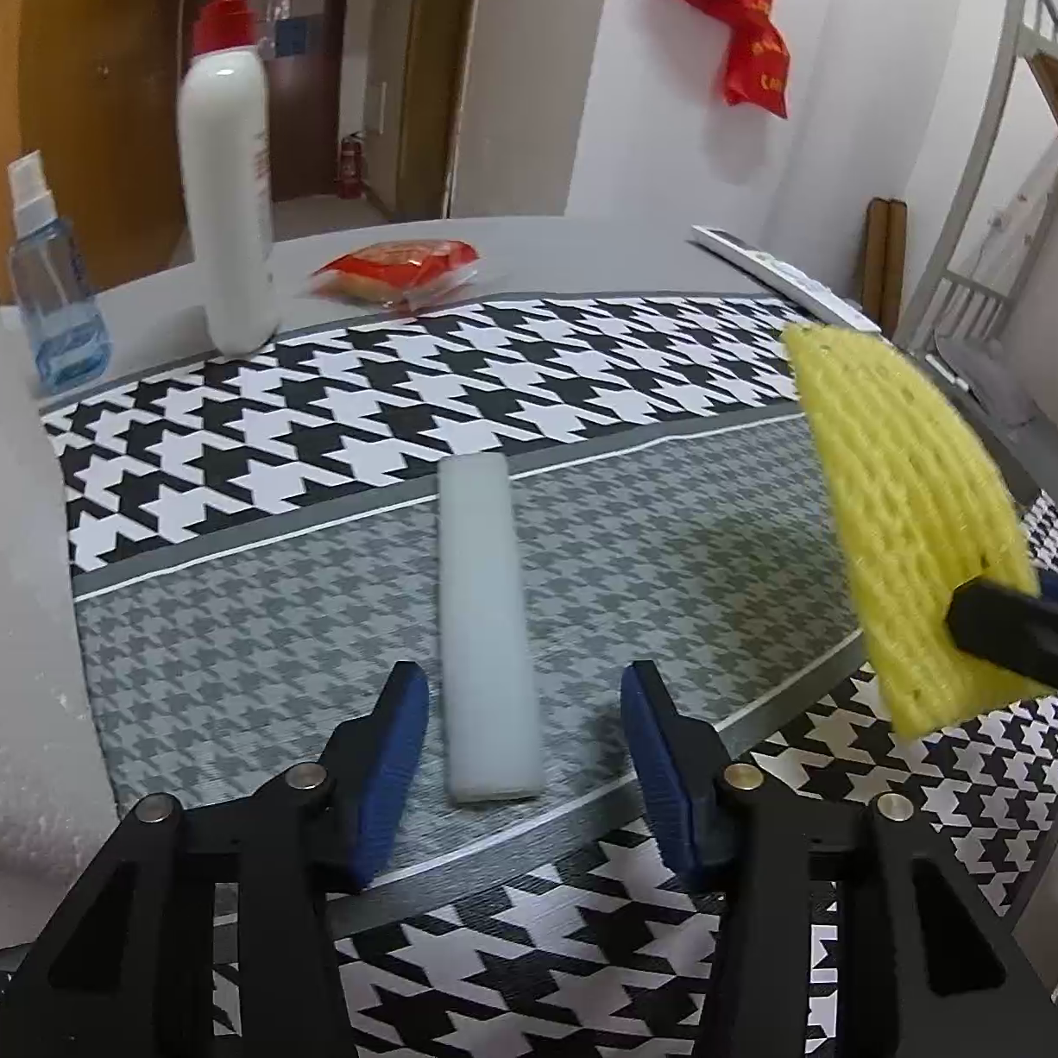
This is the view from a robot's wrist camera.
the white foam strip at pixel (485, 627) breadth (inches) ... 0.9
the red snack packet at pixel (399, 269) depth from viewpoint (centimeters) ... 24.4
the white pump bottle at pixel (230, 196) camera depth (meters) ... 0.159
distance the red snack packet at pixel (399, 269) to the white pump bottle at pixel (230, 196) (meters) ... 0.101
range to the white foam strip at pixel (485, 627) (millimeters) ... 137
